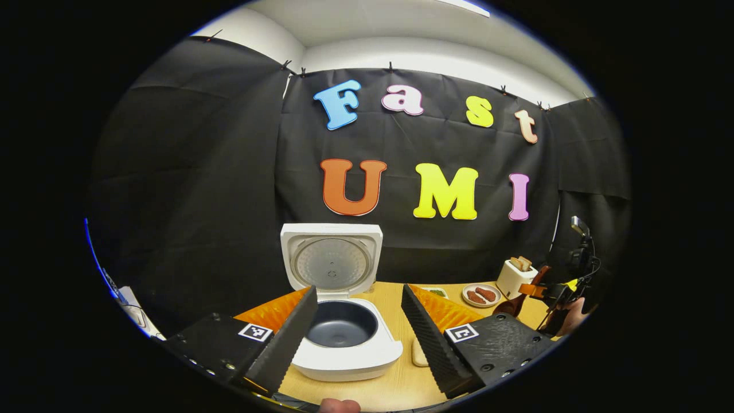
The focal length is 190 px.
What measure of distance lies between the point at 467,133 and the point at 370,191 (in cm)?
59.5

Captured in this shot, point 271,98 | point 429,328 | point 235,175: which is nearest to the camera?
point 429,328

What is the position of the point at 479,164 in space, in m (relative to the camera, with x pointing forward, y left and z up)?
(0.742, -0.557, 0.243)

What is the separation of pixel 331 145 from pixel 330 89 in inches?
15.64

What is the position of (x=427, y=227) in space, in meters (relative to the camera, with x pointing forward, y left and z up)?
(0.793, -0.281, -0.099)

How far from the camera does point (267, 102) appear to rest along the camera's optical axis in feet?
2.21

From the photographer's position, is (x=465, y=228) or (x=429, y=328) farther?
(x=465, y=228)

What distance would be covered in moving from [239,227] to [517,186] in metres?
1.33

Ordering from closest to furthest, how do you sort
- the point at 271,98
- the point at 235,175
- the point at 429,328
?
the point at 429,328, the point at 235,175, the point at 271,98

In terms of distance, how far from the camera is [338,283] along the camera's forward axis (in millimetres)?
433

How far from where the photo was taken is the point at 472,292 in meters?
0.58

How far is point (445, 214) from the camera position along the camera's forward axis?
782 millimetres

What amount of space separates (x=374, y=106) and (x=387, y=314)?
102.4cm

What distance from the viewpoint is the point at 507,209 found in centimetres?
71.9

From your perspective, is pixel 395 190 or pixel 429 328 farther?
pixel 395 190

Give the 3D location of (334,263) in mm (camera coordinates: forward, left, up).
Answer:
(406, 74, -147)

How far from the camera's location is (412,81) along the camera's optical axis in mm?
749

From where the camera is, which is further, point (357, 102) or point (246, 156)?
point (357, 102)

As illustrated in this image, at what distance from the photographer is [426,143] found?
77.5 centimetres

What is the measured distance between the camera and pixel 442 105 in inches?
29.16

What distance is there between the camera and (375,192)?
81.5 cm

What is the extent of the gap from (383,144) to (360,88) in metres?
0.41

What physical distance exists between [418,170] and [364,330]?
0.74 metres
